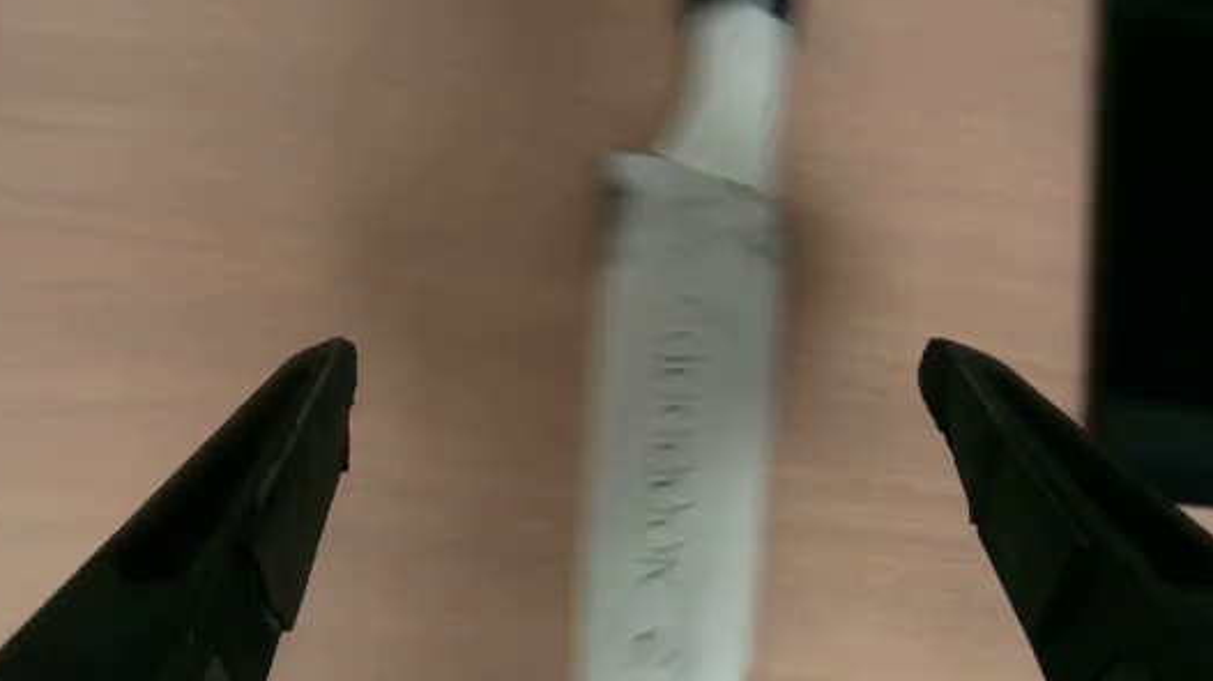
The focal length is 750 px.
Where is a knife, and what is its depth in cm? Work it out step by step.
Pixel: (680, 504)
Edges: (586, 377), (775, 393)
Span in pixels = sqrt((775 - 586)**2 + (393 - 377)**2) = 190 px
Real span ~ 5.2 cm
Depth = focal length * real span / span in pixels = 750 * 5.2 / 190 = 20.5 cm
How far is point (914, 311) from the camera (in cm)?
21.4
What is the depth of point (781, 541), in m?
0.204
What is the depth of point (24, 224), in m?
0.210
